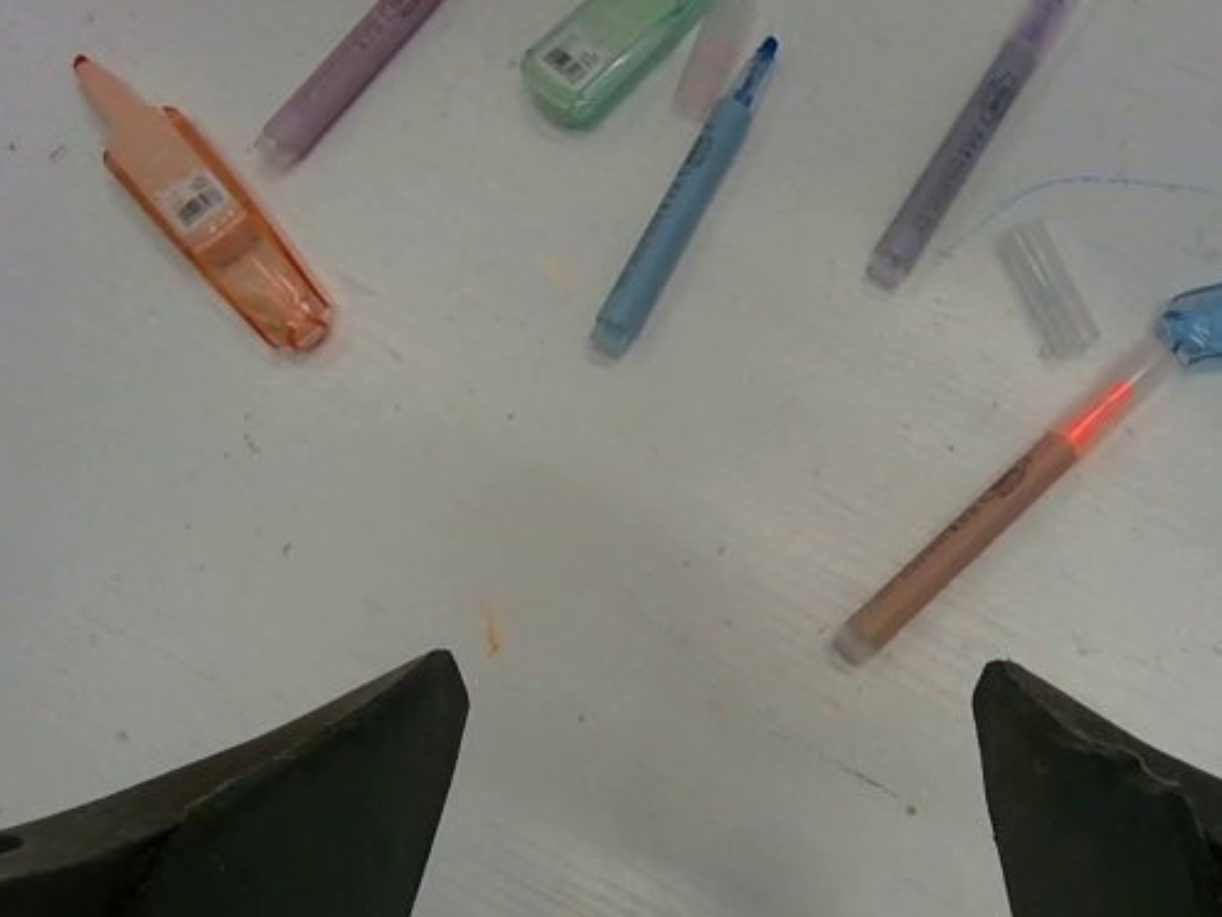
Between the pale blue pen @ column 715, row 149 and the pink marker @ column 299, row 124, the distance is 12.1 cm.
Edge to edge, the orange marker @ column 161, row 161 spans 2.5 cm.
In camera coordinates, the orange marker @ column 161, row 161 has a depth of 27.1 cm.
